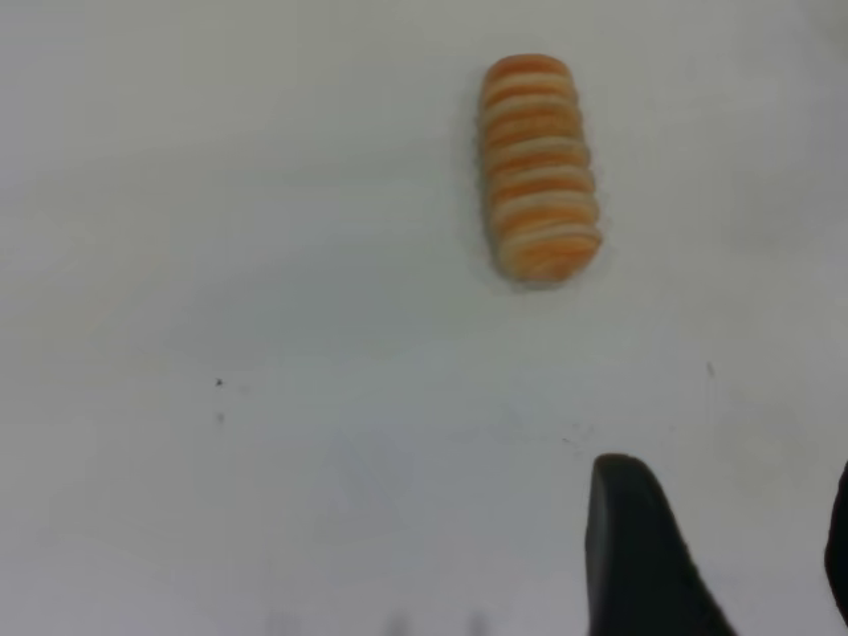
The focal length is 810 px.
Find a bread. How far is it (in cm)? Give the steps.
Pixel: (539, 182)
Endpoints: (485, 175), (589, 162)
Span in the image = √((589 - 485)² + (175 - 162)²) = 105 px
Real span ≈ 6.0 cm
Distance from the camera = focal length · real span / span in the image = 810 · 6.0 / 105 = 46.3 cm
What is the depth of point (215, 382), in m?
0.448
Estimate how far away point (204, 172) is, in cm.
49.8
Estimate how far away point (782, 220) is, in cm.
49.3
